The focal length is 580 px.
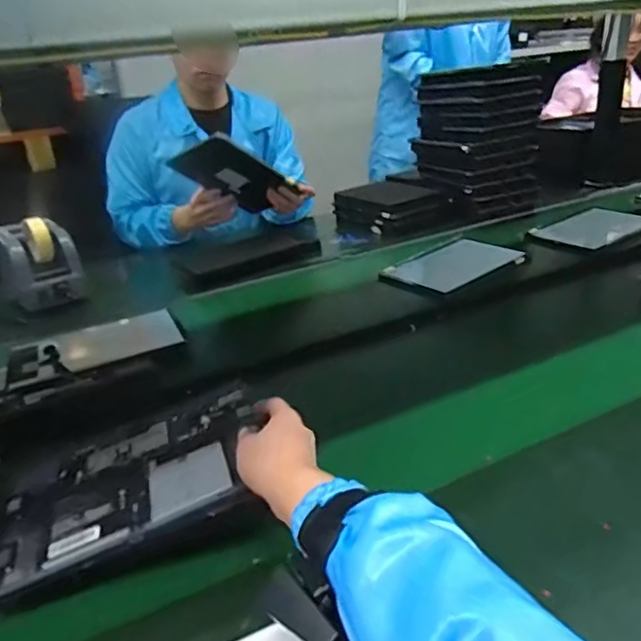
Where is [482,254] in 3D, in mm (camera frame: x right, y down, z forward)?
(311, -127, 1100)

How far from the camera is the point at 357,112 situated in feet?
6.286

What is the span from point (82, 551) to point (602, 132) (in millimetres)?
1427

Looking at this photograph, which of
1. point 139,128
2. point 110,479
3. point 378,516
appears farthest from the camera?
point 139,128

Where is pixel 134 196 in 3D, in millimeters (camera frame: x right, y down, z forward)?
(-445, -297, 1397)

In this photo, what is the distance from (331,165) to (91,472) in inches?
60.02

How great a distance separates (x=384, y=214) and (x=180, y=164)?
1.492 ft

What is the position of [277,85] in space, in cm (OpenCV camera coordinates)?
(-11.8, -65.1, 159.5)

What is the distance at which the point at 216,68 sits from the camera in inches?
51.66

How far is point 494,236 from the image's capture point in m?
1.196

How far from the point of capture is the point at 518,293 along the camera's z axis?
3.885ft

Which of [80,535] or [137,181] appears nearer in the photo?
[80,535]

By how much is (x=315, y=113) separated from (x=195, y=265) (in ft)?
2.164

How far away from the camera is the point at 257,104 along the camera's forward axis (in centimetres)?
149.2

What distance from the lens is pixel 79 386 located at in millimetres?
789

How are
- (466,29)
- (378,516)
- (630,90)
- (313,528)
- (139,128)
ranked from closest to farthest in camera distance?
(378,516)
(313,528)
(139,128)
(466,29)
(630,90)

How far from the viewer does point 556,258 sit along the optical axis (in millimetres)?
1135

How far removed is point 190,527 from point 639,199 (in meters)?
1.280

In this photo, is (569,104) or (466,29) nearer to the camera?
(466,29)

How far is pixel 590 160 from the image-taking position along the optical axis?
1433 mm

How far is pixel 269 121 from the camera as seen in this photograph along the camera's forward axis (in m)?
1.498

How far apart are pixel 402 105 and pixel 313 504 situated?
1.830 meters

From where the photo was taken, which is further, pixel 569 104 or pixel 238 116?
pixel 569 104
